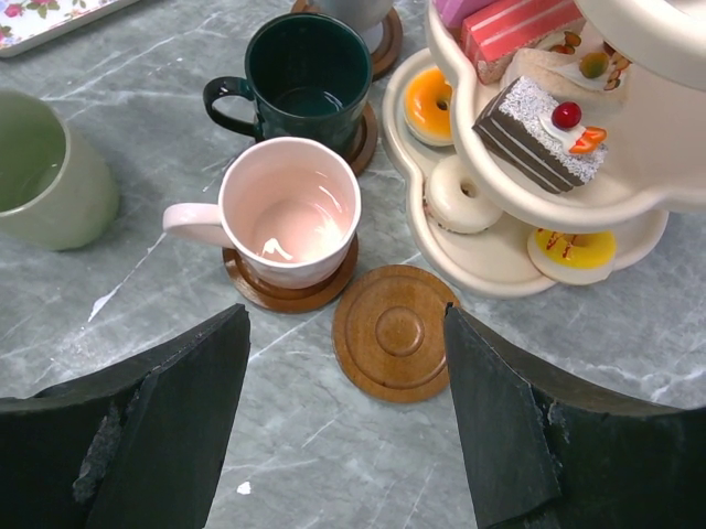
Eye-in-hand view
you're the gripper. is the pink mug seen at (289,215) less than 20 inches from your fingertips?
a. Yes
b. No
a
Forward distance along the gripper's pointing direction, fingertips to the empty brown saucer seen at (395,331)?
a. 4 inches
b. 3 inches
a
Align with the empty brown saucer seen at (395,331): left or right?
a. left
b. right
b
